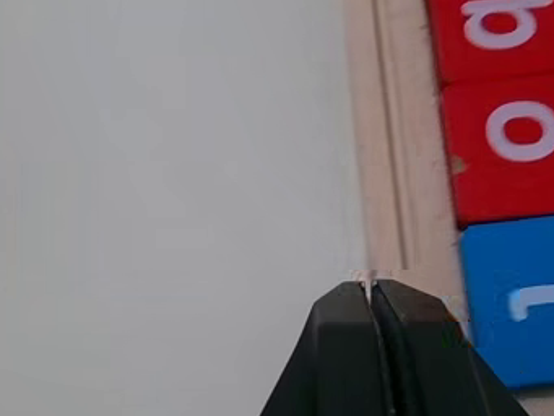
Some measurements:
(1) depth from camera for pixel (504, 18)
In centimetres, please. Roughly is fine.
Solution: The depth is 15 cm.
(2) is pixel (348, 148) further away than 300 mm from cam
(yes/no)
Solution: no
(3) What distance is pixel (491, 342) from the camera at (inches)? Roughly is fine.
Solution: About 5 in from the camera.
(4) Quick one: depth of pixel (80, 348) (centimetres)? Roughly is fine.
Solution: It's roughly 15 cm from the lens.
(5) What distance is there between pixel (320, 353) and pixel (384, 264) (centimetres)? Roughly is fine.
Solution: Around 7 cm.
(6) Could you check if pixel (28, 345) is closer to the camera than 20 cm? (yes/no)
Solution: yes
